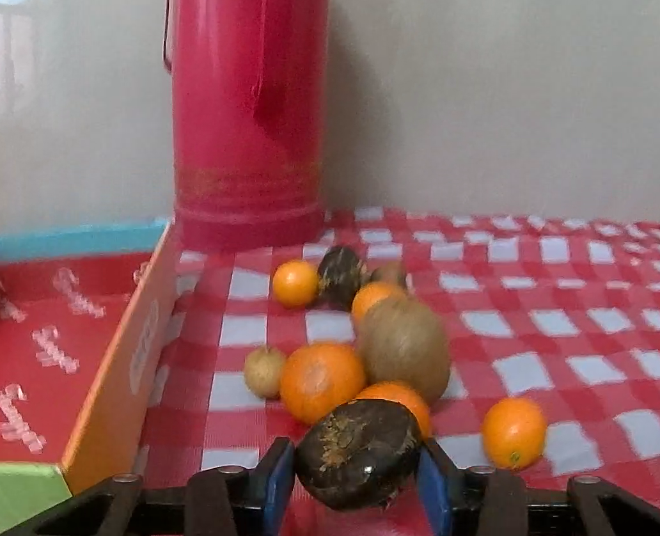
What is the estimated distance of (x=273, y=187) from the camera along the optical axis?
409 millimetres

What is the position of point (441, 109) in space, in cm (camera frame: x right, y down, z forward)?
(13.0, -19.3, 54.2)

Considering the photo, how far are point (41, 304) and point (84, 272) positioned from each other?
0.154ft

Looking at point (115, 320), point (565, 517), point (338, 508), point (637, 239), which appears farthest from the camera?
point (637, 239)

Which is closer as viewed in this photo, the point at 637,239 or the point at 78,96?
the point at 78,96

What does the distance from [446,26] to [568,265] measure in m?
0.310

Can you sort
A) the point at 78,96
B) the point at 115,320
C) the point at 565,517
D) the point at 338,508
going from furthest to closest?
the point at 78,96
the point at 115,320
the point at 338,508
the point at 565,517

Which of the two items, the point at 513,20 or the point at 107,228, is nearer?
the point at 107,228

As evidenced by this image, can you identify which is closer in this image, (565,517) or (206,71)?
(565,517)

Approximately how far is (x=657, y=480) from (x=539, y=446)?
2.91 inches

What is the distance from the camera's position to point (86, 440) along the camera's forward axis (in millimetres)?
137

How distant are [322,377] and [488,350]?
133 mm

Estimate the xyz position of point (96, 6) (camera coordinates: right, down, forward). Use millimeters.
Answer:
(-276, -319, 457)

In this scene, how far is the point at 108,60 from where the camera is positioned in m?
0.484

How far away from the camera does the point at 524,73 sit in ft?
1.739

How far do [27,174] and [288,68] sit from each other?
384 mm

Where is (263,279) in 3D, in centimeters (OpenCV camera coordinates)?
(-5.2, 0.9, 37.5)

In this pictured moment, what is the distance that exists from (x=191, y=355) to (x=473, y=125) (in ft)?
1.445

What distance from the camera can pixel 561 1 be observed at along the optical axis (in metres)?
0.493

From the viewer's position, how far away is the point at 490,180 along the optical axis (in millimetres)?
578

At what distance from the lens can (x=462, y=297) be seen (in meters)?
0.360

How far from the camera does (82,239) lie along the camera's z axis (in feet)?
1.063

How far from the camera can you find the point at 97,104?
1.648 ft
